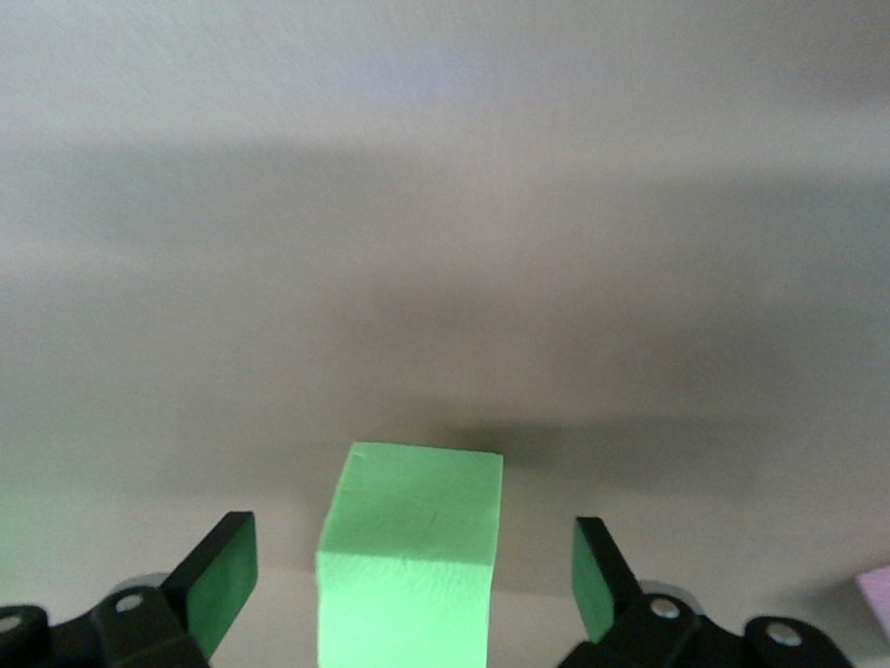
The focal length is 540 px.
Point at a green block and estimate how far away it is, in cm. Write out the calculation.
Location: (412, 551)
Opposite edges: (317, 552), (492, 567)
Apparent size = √((492 − 317)² + (567 − 552)²) = 176 px
Physical size ≈ 5.5 cm
Depth = focal length × physical size / apparent size = 540 × 5.5 / 176 = 16.9 cm
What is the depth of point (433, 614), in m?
0.174
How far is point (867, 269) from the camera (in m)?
0.173
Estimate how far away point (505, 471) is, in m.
0.218
